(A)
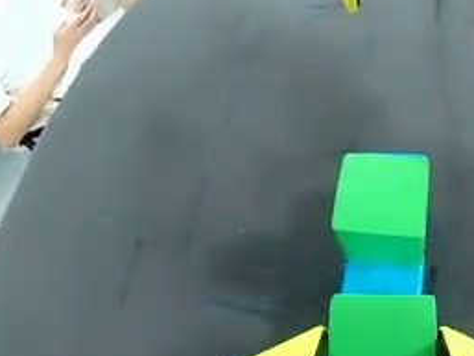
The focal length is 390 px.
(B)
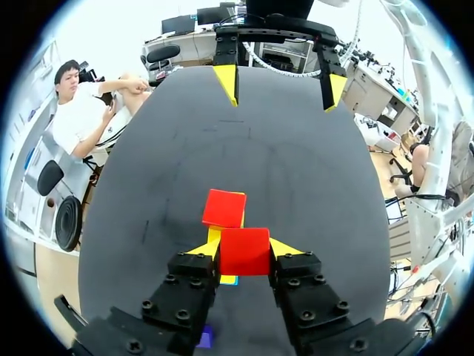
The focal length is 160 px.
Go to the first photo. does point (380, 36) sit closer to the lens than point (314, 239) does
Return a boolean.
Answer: false
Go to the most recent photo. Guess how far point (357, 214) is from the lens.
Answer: Somewhere near 24.7 centimeters.
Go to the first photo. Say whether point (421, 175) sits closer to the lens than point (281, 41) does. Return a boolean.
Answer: true
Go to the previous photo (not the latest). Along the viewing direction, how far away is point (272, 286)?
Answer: 18.5 centimeters or so.
